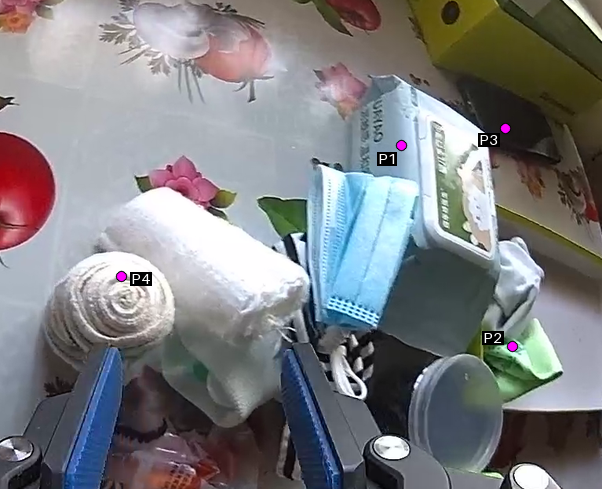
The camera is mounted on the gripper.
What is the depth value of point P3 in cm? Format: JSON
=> {"value_cm": 46}
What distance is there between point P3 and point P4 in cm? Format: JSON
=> {"value_cm": 44}
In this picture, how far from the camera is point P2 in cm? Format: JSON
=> {"value_cm": 31}
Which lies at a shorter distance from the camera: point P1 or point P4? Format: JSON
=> {"value": "point P4"}
